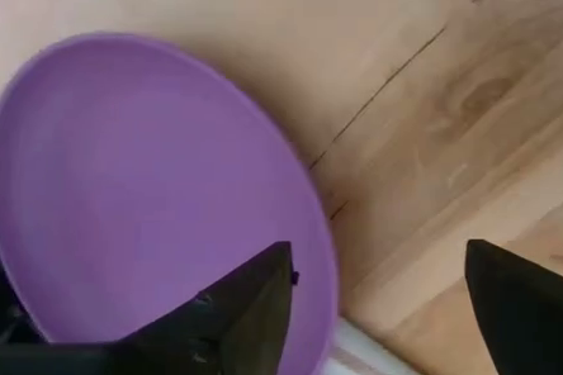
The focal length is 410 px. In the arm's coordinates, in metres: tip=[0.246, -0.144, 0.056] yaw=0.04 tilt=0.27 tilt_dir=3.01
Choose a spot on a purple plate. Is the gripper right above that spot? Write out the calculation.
Purple plate: pixel (150, 184)
Spot straight below the gripper: (411, 180)
Error right in the picture ≈ -0.138 m
Error up in the picture ≈ -0.011 m
Picture right, in the arm's axes = (cos(yaw), sin(yaw)) = (cos(0.04), sin(0.04)) = (0.999, 0.040)
Picture up, in the arm's axes = (-sin(yaw), cos(yaw)) = (-0.040, 0.999)
Move = error right × picture right + error up × picture up = -0.138 × (0.999, 0.040) + (-0.011) × (-0.040, 0.999) = (-0.137, -0.017) m
New position = tip + move = (0.246, -0.144) + (-0.137, -0.017) = (0.109, -0.161) m
Distance to move = √((-0.137)² + (-0.017)²) = 0.138 m
Lined up (within 0.02 m)? 0.138 ≥ 0.02, so no
